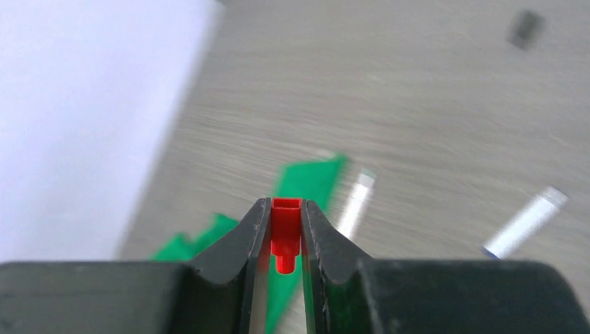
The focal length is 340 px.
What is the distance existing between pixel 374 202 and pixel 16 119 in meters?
0.631

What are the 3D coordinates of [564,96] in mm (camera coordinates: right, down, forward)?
(258, -67, 321)

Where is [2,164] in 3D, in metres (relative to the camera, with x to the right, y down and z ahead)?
(-0.519, -0.004, 0.587)

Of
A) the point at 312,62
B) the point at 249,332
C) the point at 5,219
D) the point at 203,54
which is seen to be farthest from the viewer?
the point at 203,54

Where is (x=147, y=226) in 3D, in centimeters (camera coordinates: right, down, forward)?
(-29.5, 12.0, 66.9)

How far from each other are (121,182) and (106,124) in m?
0.132

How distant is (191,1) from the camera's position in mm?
775

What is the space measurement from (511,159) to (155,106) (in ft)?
2.299

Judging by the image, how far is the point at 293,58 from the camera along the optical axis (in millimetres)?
572

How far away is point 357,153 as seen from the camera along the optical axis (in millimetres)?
437

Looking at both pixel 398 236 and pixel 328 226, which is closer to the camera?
pixel 328 226

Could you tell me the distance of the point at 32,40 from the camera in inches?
22.86

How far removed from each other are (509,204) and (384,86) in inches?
8.16

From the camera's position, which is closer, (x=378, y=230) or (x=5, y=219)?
(x=378, y=230)

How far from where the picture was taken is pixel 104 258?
754 millimetres

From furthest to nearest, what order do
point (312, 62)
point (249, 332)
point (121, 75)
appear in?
point (121, 75)
point (312, 62)
point (249, 332)

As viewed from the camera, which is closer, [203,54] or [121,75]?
[121,75]

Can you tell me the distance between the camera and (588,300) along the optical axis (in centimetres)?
26.7

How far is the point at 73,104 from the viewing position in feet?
2.122

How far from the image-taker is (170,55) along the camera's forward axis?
0.767 metres

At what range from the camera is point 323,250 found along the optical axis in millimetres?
88

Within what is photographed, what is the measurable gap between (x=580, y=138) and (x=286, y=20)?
484 millimetres

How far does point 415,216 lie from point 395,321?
361mm
